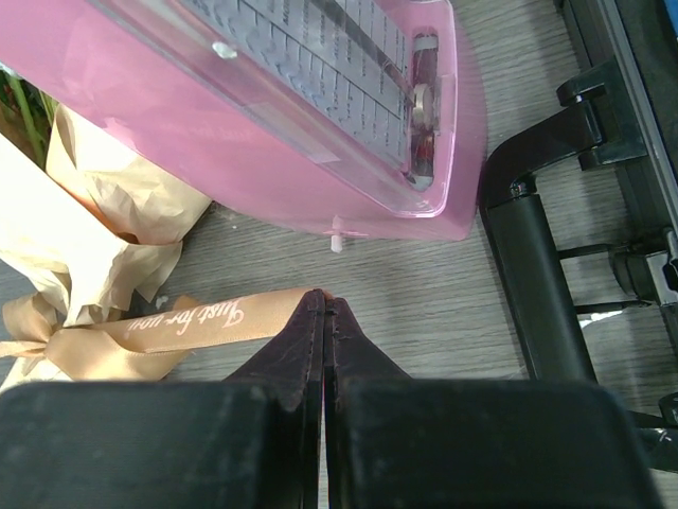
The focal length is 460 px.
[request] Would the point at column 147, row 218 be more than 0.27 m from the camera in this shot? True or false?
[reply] false
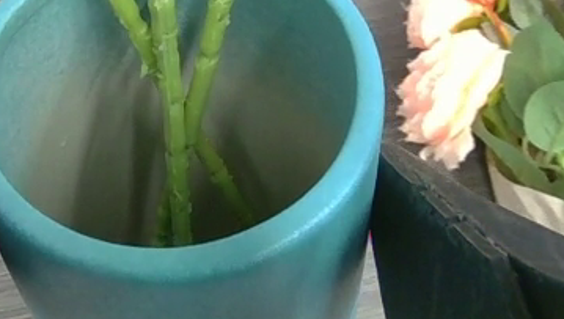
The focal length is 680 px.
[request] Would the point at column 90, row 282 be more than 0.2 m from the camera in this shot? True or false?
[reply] false
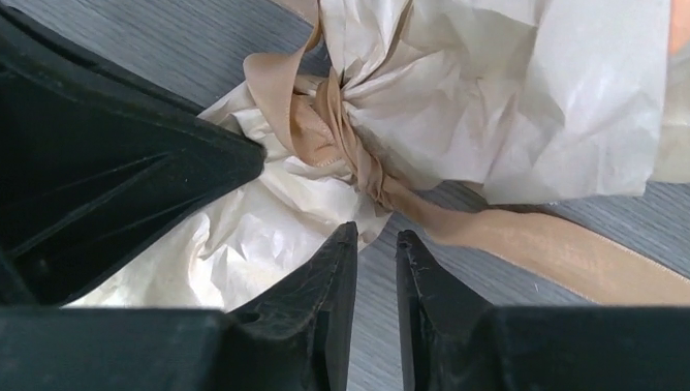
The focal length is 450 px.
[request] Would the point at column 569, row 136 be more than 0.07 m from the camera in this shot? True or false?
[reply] true
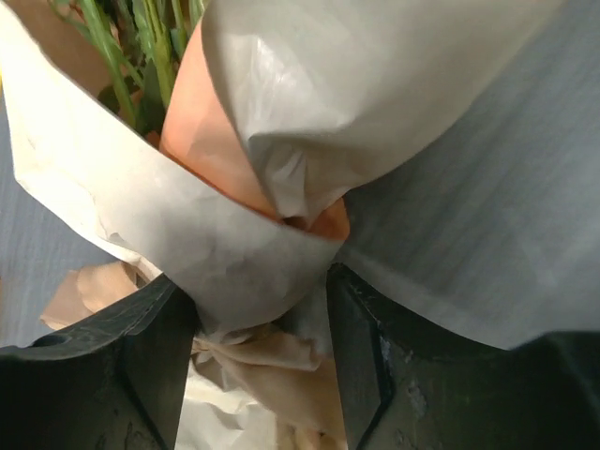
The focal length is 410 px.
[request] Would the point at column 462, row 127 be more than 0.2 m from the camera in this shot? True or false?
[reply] false
